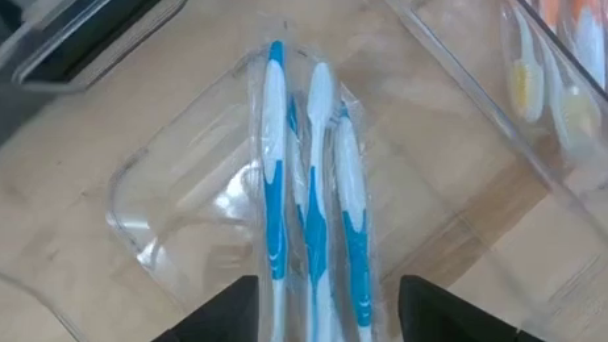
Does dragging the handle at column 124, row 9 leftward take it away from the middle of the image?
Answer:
yes
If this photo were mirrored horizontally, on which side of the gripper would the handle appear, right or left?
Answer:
right
